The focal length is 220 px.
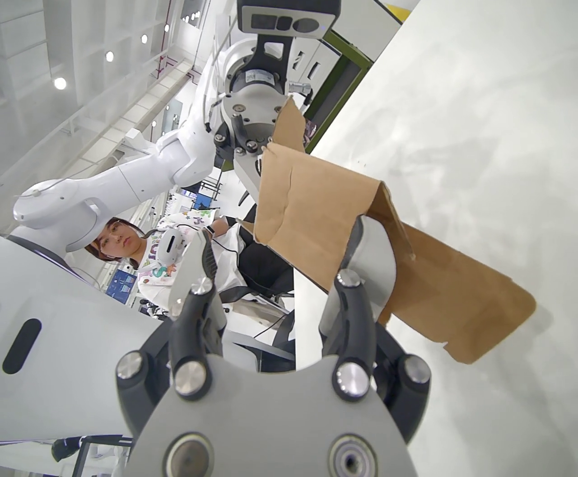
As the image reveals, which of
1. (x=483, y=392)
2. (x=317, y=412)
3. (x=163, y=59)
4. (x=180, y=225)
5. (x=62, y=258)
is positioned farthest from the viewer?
(x=163, y=59)

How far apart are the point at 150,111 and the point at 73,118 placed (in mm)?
1505

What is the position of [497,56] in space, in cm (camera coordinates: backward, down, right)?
(-20.8, -18.2, 23.1)

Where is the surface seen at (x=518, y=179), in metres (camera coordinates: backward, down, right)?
(-0.172, -0.038, 0.203)

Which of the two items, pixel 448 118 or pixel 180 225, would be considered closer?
pixel 448 118

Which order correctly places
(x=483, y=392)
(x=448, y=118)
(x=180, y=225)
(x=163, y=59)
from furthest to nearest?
(x=163, y=59) → (x=180, y=225) → (x=448, y=118) → (x=483, y=392)

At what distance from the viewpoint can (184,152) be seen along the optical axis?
420mm

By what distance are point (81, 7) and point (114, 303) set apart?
5.265 m

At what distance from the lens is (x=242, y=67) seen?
0.216 metres

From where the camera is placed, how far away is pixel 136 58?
4.424 m

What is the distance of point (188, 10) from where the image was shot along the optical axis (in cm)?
443.0

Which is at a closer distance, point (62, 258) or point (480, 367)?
point (480, 367)

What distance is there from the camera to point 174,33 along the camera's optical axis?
4.759 meters

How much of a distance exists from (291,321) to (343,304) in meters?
0.900

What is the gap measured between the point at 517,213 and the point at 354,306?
199 millimetres

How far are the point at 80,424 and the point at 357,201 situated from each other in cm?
49.8

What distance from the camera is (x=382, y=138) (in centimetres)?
34.3

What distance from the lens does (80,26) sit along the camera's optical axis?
3035 mm

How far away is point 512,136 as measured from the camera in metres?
0.184

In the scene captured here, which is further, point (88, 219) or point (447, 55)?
point (88, 219)

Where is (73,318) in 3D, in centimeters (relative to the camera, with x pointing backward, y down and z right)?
(-29.4, 14.4, -32.1)

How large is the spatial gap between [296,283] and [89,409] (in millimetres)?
399

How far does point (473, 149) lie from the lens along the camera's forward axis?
21.5cm
